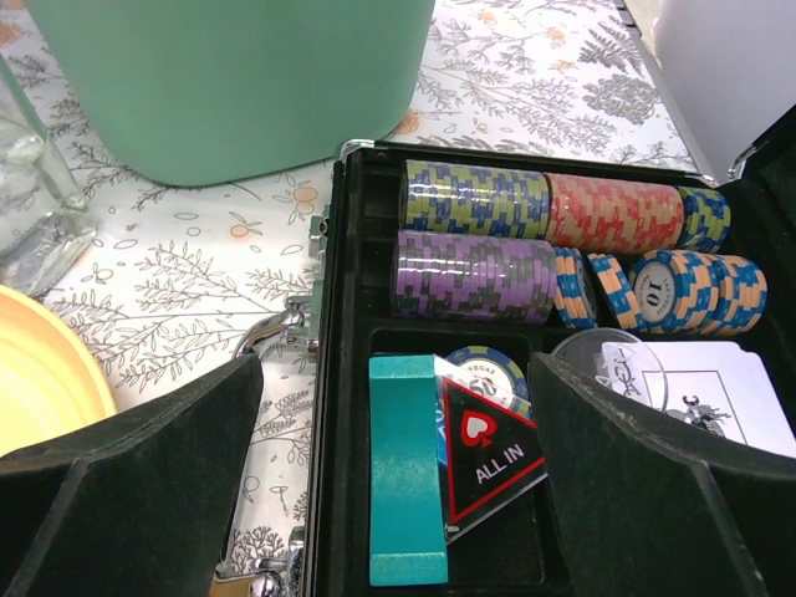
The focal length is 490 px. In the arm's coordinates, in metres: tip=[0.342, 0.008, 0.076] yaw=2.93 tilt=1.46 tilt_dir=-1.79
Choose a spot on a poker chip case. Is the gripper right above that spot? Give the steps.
Poker chip case: pixel (513, 554)
Where the gripper would land: (383, 407)
Error right in the picture ~ 0.051 m
Error up in the picture ~ -0.044 m
Picture right, in the arm's axes = (cos(yaw), sin(yaw)) = (cos(2.93), sin(2.93)) = (-0.978, 0.210)
Picture up, in the arm's axes = (-sin(yaw), cos(yaw)) = (-0.210, -0.978)
Move = error right * picture right + error up * picture up = 0.051 * (-0.978, 0.210) + (-0.044) * (-0.210, -0.978) = (-0.041, 0.054) m
Target = tip + move = (0.342, 0.008) + (-0.041, 0.054) = (0.301, 0.062) m
Distance to move = sqrt((-0.041)**2 + 0.054**2) = 0.068 m
Lined up (within 0.02 m)? 0.068 >= 0.02, so no
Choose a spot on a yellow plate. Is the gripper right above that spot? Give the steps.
Yellow plate: pixel (54, 386)
Where the gripper would land: (383, 407)
Error right in the picture ~ -0.124 m
Error up in the picture ~ 0.008 m
Picture right, in the arm's axes = (cos(yaw), sin(yaw)) = (cos(2.93), sin(2.93)) = (-0.978, 0.210)
Picture up, in the arm's axes = (-sin(yaw), cos(yaw)) = (-0.210, -0.978)
Move = error right * picture right + error up * picture up = -0.124 * (-0.978, 0.210) + 0.008 * (-0.210, -0.978) = (0.120, -0.034) m
Target = tip + move = (0.342, 0.008) + (0.120, -0.034) = (0.462, -0.026) m
Distance to move = sqrt(0.120**2 + (-0.034)**2) = 0.125 m
Lined up (within 0.02 m)? 0.125 >= 0.02, so no
